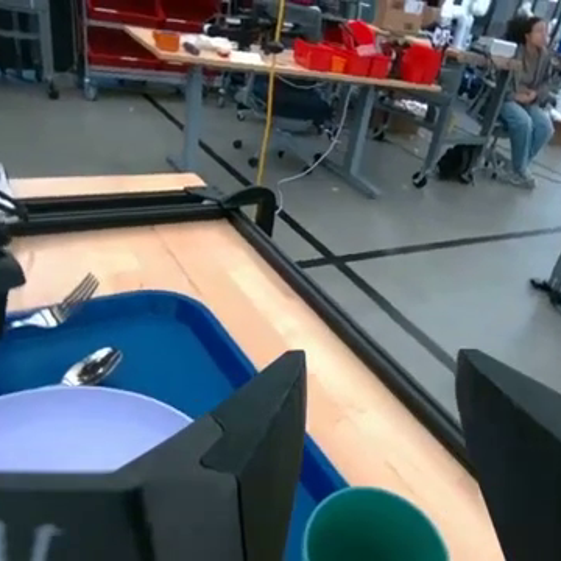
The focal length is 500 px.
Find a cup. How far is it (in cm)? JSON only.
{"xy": [368, 527], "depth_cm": 29.4}
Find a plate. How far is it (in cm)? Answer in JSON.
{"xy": [56, 429], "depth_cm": 37.4}
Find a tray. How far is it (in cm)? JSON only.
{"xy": [184, 366], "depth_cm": 48.7}
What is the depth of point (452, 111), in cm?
350.8
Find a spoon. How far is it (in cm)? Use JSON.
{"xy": [88, 373], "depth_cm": 43.4}
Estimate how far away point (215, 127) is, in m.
3.928
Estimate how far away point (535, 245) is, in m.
3.295
